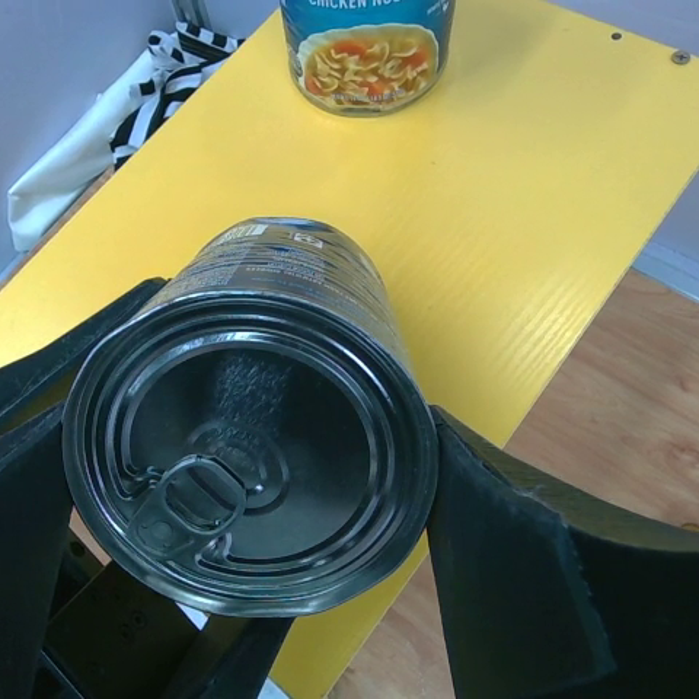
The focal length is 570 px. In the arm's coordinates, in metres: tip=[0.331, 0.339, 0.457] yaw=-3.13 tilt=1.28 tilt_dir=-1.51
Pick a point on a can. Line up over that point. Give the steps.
Can: at (248, 428)
Going straight down, the gripper lands at: (250, 420)
Error right in the image ~ 0.005 m
Error up in the image ~ -0.010 m
Image right, in the arm's axes = (cos(yaw), sin(yaw)) = (cos(-3.13), sin(-3.13)) = (-1.000, -0.012)
Image up, in the arm's axes = (-sin(yaw), cos(yaw)) = (0.012, -1.000)
Move = error right * image right + error up * image up = 0.005 * (-1.000, -0.012) + (-0.010) * (0.012, -1.000) = (-0.005, 0.010) m
Target = tip + move = (0.331, 0.339) + (-0.005, 0.010) = (0.326, 0.349) m
Length of the move = sqrt((-0.005)**2 + 0.010**2) = 0.011 m
Lined up already (within 0.02 m)? 0.011 < 0.02, so yes
